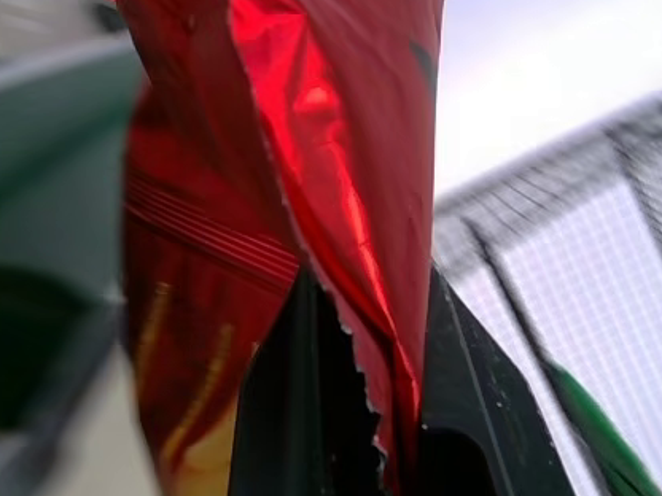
Can you see whether the spot at (x=188, y=220) or the spot at (x=377, y=391) is farther from the camera? Answer: The spot at (x=188, y=220), it's more distant.
Is the spot at (x=261, y=437) at less than 10 cm from the camera? Answer: Yes
From this vantage point, how far off is the spot at (x=354, y=253)? Answer: Maybe 7.0 cm.
Camera distance of the spot at (x=260, y=293)? Answer: That's 10.8 cm.
